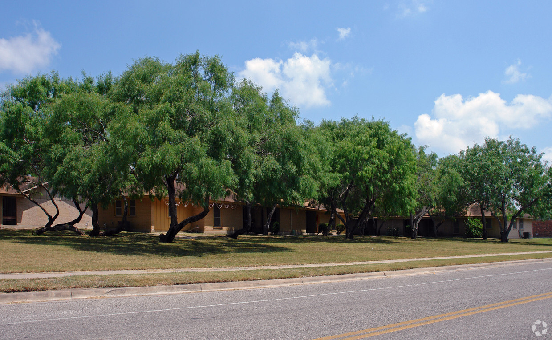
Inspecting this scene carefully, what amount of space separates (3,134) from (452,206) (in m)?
37.1

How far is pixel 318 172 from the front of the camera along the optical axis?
2272 centimetres

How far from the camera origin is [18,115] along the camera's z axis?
22.4 metres

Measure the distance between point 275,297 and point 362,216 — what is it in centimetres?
2438

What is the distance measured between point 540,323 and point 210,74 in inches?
656

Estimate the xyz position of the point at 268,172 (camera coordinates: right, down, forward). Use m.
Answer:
(-0.35, 0.09, 18.75)

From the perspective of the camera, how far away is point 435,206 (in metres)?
38.6

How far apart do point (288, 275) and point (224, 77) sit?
10.7 meters

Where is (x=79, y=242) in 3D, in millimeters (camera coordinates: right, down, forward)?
(-9782, 3631, 20609)

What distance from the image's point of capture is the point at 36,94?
2423 centimetres

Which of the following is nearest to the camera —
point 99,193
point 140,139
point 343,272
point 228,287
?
point 228,287

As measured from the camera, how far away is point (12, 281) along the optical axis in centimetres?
1012

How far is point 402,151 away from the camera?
29.0 metres

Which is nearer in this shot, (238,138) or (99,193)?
(238,138)

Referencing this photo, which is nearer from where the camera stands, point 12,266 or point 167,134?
point 12,266

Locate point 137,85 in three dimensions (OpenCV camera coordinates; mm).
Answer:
(-6378, -3892, 19062)

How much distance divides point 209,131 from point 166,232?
16.9 m

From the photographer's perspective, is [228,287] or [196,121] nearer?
[228,287]

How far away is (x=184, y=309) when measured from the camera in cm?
820

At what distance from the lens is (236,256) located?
17.6 m

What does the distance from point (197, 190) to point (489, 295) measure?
11.2 meters

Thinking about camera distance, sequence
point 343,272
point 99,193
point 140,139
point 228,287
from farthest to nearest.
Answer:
point 99,193 → point 140,139 → point 343,272 → point 228,287

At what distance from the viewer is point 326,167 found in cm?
2444
